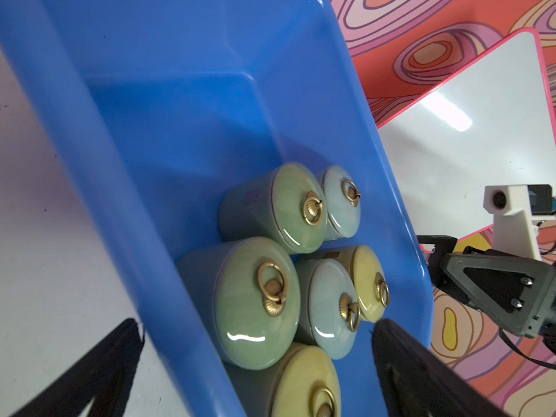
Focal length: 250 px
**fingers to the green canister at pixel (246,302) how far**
approximately 51 mm

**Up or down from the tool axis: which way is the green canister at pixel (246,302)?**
down

